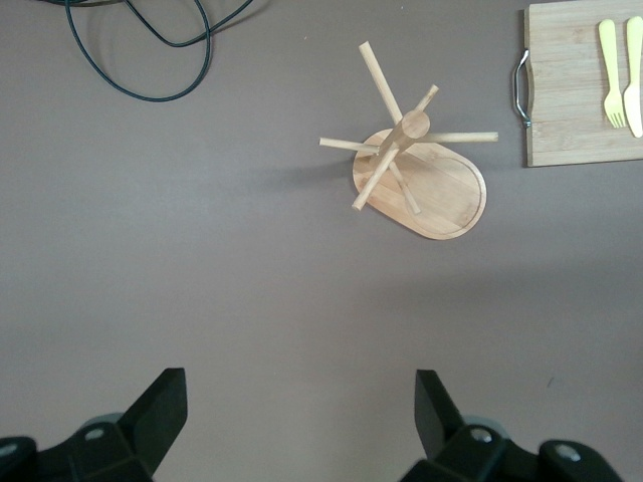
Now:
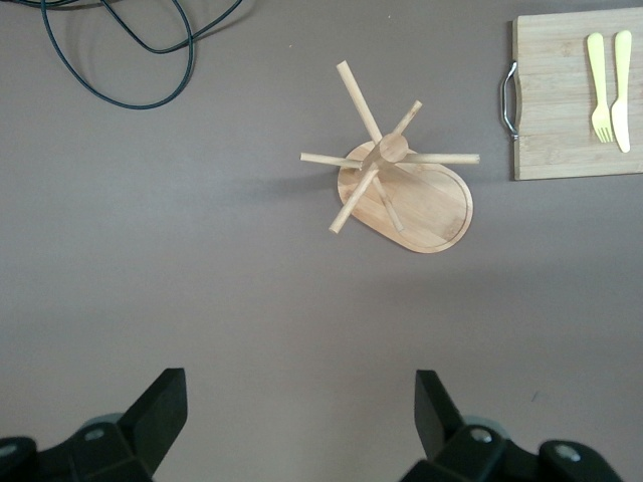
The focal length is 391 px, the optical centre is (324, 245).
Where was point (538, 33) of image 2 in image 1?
[549, 21]
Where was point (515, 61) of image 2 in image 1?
[527, 49]
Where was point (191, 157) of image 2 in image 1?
[209, 147]
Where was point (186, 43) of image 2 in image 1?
[204, 36]
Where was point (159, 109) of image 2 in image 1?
[177, 102]
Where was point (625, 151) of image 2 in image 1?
[638, 136]
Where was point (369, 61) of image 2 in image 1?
[382, 52]
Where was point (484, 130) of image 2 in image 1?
[497, 117]
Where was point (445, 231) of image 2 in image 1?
[459, 218]
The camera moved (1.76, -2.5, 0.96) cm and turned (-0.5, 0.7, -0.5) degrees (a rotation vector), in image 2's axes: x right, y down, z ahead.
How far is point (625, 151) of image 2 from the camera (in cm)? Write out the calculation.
In image 1: (638, 136)
Lens distortion: small
Corrected for the turn = (638, 136) rotated by (0.5, -0.7, 0.5) degrees = (632, 136)
Parallax in y = 136 - 151 = -15 px
Pixels from centre = 136 - 245 = -109 px
Depth = (focal length × move down - pixels from centre × move ahead) / parallax = (391 × (-2.5) - (-109) × 0.96) / (-15) = (-977.5 - (-104.64)) / (-15) = -872.86 / (-15) = 58.2 cm
